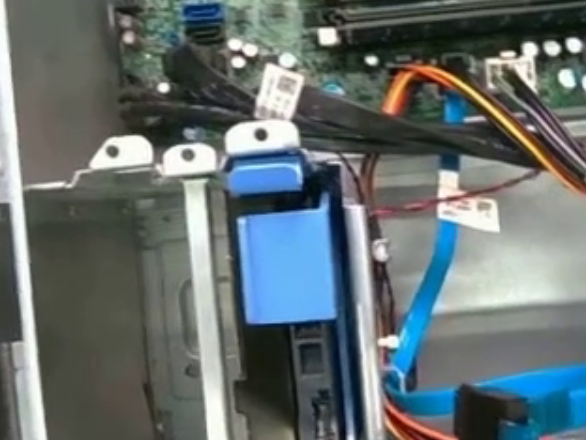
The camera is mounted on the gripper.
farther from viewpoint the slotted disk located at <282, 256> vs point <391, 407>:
point <391, 407>
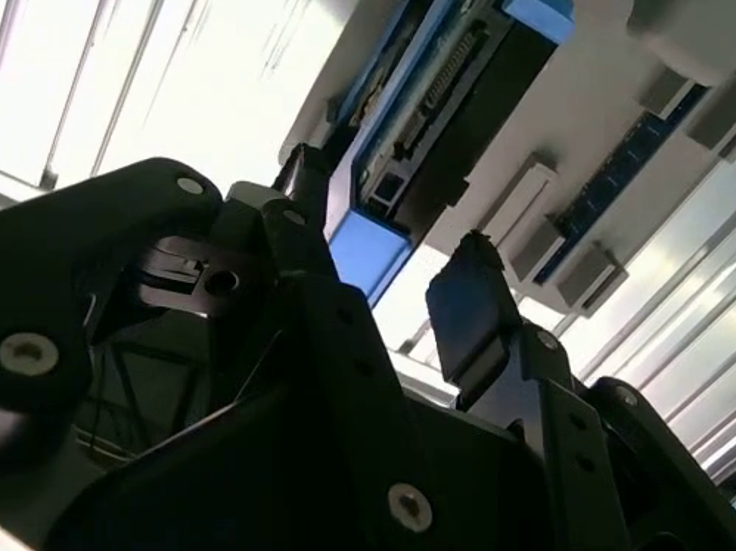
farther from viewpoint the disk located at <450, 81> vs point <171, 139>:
point <171, 139>
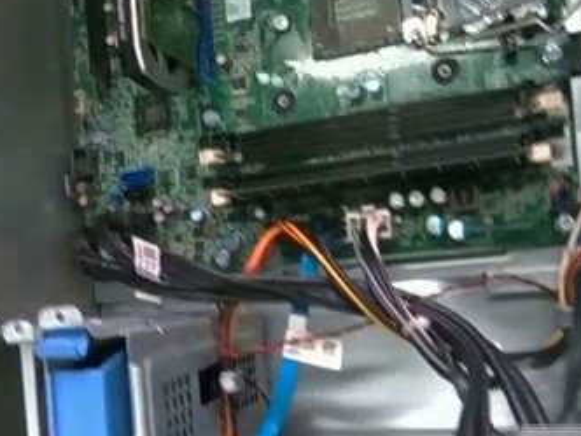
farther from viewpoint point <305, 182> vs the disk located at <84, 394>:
point <305, 182>
